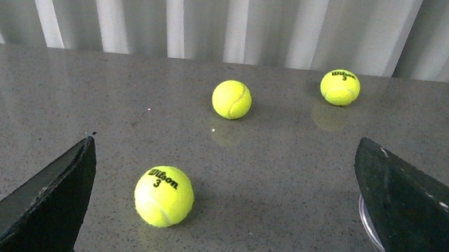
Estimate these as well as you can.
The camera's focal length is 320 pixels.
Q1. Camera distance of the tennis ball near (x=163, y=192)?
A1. Approximately 350 millimeters

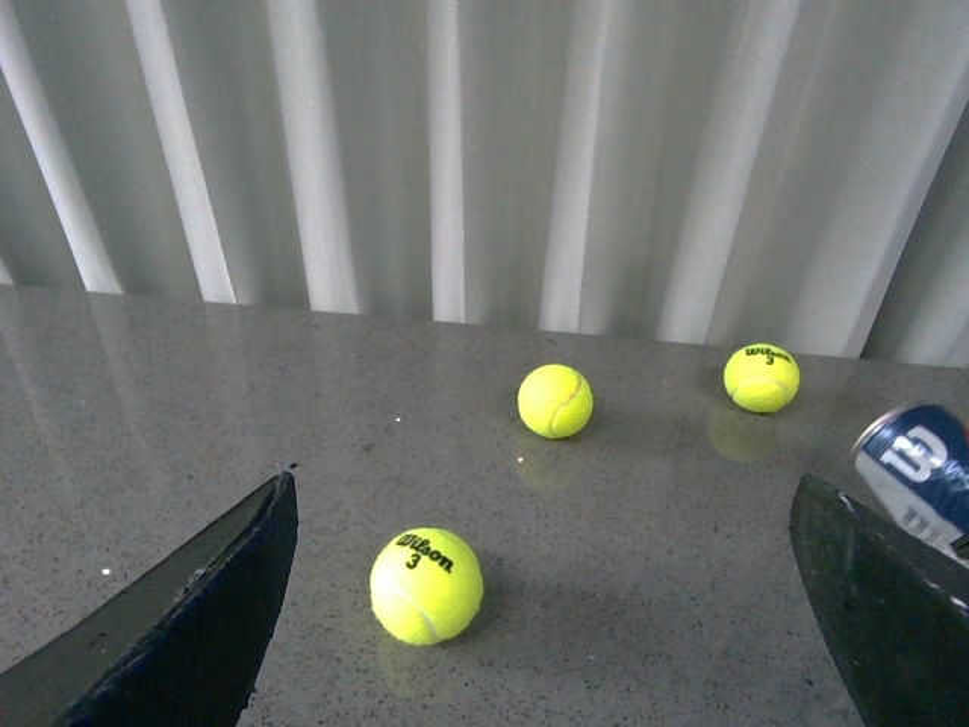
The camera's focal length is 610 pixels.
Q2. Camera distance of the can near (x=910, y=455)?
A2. Approximately 329 millimeters

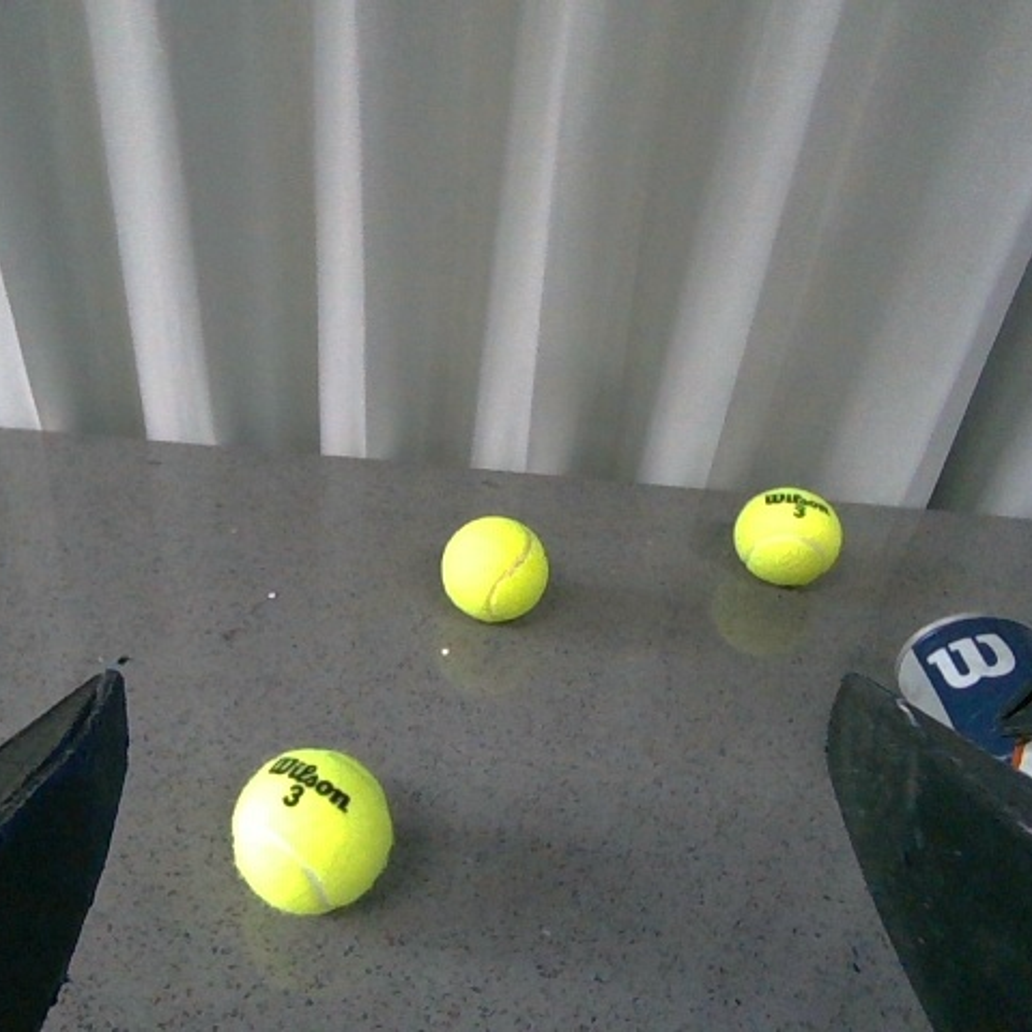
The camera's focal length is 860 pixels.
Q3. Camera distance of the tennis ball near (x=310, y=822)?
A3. Approximately 348 millimeters

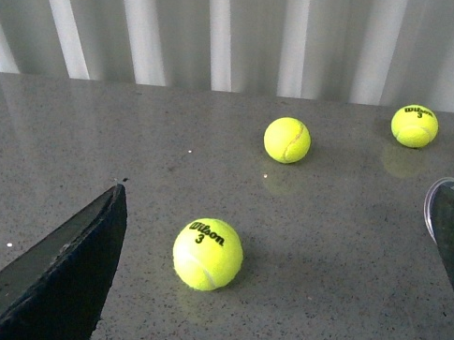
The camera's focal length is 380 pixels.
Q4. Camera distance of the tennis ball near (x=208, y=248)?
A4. Approximately 349 millimeters

